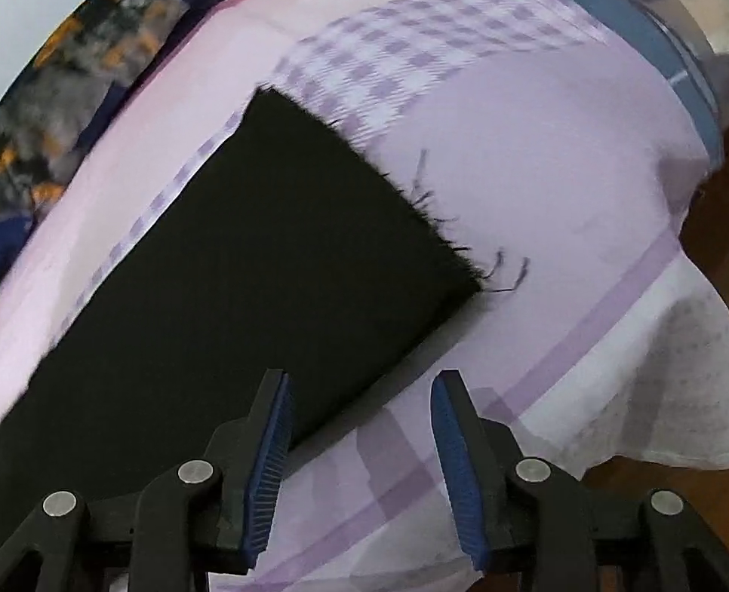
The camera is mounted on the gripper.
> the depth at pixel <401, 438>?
5.6 in or so.
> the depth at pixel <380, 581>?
5.0 in or so.
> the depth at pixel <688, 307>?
4.7 in or so.
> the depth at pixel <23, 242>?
18.7 in or so.
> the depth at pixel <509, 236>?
5.9 in or so.
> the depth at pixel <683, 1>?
8.4 in or so.
